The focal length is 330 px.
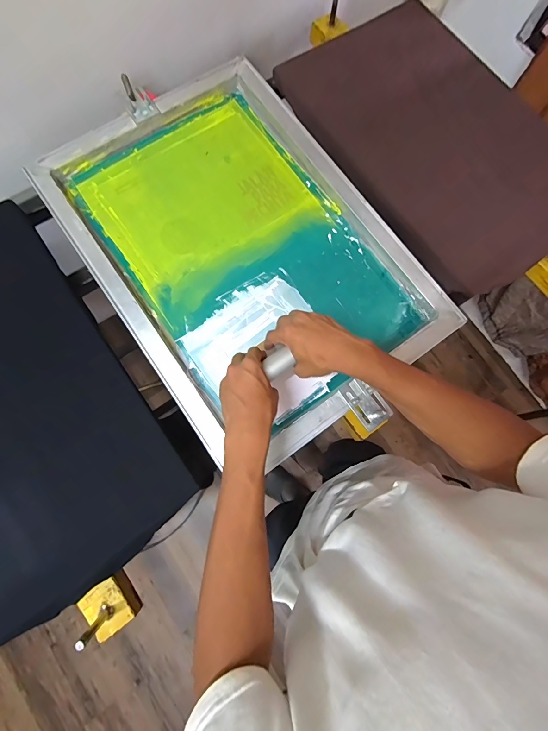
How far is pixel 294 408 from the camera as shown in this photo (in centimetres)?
53.0

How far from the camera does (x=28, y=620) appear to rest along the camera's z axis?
1.528ft

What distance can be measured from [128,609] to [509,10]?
1.507 meters

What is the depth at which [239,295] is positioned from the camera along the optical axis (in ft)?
1.868

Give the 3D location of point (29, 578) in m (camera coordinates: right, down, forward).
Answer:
(-0.359, 0.314, 0.483)

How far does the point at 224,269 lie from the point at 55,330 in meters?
0.337

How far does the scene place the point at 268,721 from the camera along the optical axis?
0.225 metres

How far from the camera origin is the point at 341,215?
23.94 inches

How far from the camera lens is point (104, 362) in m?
0.643

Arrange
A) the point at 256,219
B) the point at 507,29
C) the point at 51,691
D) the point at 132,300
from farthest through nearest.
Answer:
the point at 51,691, the point at 507,29, the point at 256,219, the point at 132,300

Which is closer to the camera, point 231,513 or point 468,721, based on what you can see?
point 468,721

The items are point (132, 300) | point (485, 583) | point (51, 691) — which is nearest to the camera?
point (485, 583)

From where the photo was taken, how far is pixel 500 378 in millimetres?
1470

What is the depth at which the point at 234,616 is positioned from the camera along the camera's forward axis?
0.971 ft

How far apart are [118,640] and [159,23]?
1.823 meters

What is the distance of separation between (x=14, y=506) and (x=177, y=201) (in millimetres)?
575

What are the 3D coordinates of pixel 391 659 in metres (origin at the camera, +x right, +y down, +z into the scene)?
(0.070, 0.175, 0.195)

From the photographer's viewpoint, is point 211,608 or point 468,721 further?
point 211,608

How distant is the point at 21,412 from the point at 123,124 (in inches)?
21.28

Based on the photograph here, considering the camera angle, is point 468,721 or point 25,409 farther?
point 25,409

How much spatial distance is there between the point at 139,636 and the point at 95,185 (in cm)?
147.1

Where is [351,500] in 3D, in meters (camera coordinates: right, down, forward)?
(0.115, 0.200, 0.486)

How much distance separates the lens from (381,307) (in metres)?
0.576
